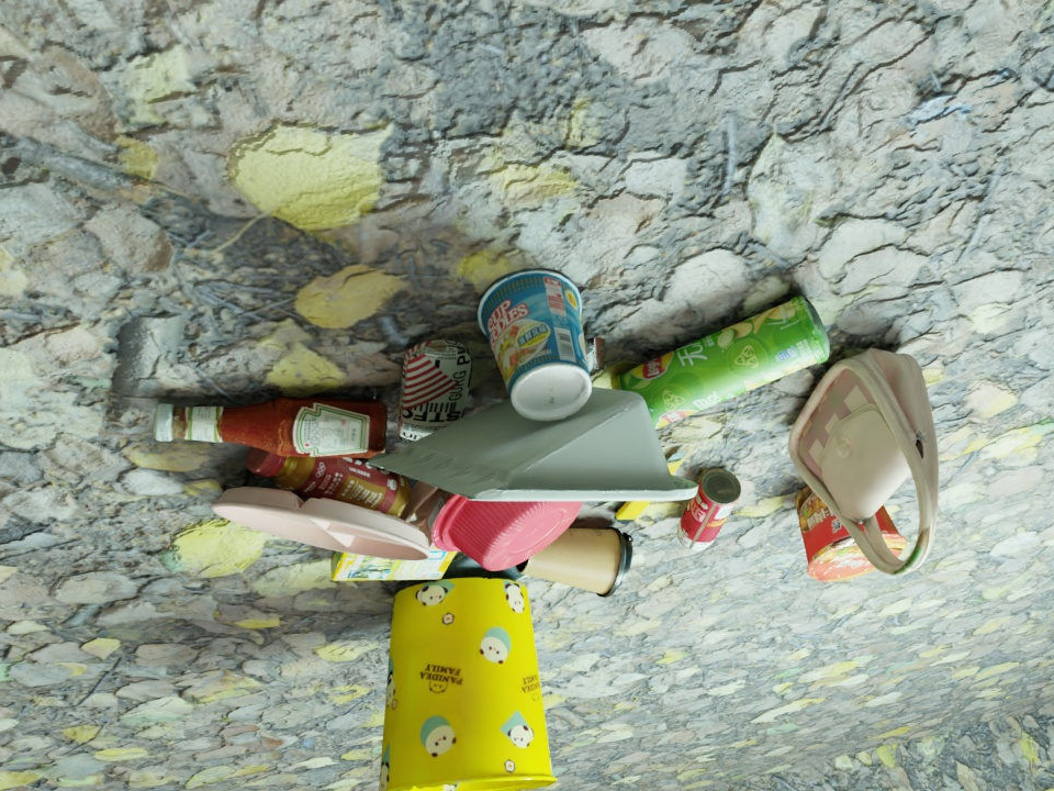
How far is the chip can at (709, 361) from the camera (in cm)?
102.1
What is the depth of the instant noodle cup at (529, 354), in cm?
89.2
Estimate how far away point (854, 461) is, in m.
1.071
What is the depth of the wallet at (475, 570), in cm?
135.6
